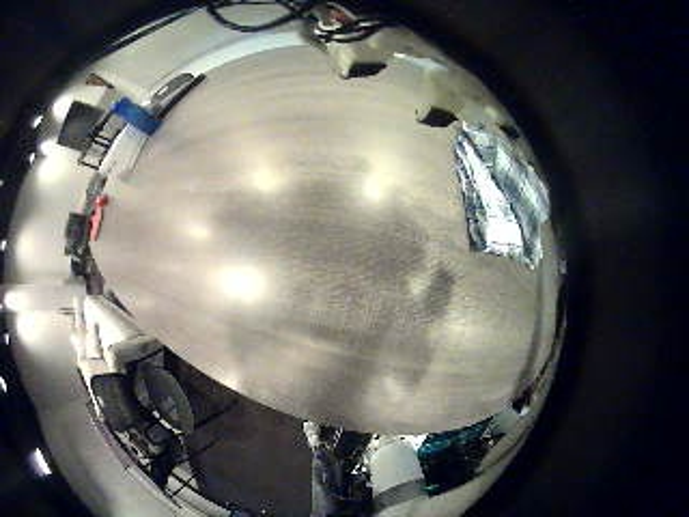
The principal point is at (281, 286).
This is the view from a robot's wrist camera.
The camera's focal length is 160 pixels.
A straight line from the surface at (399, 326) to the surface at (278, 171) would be 23 cm long.
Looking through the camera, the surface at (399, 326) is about 14 cm away.
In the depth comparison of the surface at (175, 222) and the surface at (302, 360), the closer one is the surface at (302, 360).
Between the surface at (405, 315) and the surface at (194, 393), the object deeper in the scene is the surface at (194, 393).
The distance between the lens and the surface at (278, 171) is 18 cm.
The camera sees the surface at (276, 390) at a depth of 18 cm.
